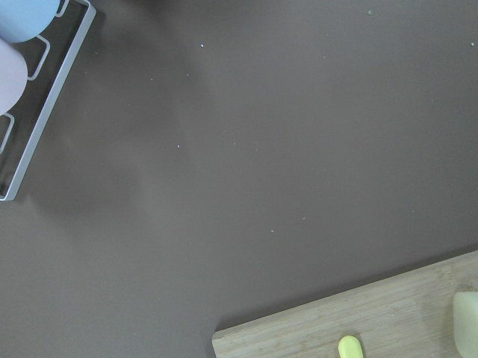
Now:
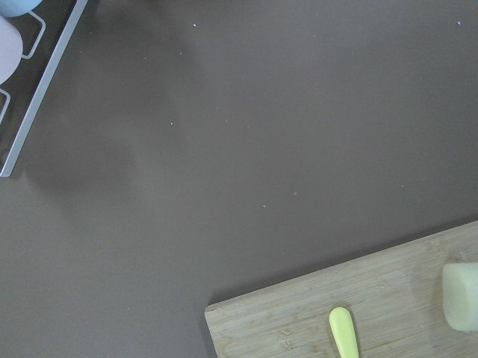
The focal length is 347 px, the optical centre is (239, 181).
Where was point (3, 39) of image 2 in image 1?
[7, 66]
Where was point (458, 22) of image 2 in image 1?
[472, 44]
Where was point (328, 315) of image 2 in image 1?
[337, 344]
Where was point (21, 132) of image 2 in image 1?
[25, 154]
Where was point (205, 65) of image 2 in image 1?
[213, 86]
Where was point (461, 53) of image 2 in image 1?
[474, 75]
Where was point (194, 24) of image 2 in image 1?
[201, 45]
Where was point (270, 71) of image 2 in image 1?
[279, 93]
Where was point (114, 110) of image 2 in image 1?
[120, 132]
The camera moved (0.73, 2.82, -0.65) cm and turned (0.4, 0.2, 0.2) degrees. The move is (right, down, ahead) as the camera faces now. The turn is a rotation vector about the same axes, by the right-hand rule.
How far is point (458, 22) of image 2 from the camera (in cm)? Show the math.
In image 1: (472, 44)
Lens distortion: small
With the camera's turn undone = (472, 44) rotated by (-0.4, -0.2, -0.2) degrees = (469, 46)
Disparity in y = 46 - 22 = 24 px
Pixels from centre = 46 - 181 = -135 px
Depth = (focal length × move down - pixels from centre × move ahead) / disparity = (347 × 2.82 - (-135) × (-0.65)) / 24 = (978.54 - 87.75) / 24 = 890.79 / 24 = 37.1 cm
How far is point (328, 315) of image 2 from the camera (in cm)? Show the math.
In image 1: (337, 344)
Lens distortion: small
With the camera's turn undone = (337, 344) rotated by (-0.4, -0.2, -0.2) degrees = (337, 346)
Disparity in y = 346 - 315 = 31 px
Pixels from centre = 346 - 181 = 165 px
Depth = (focal length × move down - pixels from centre × move ahead) / disparity = (347 × 2.82 - 165 × (-0.65)) / 31 = (978.54 - (-107.25)) / 31 = 1085.79 / 31 = 35.0 cm
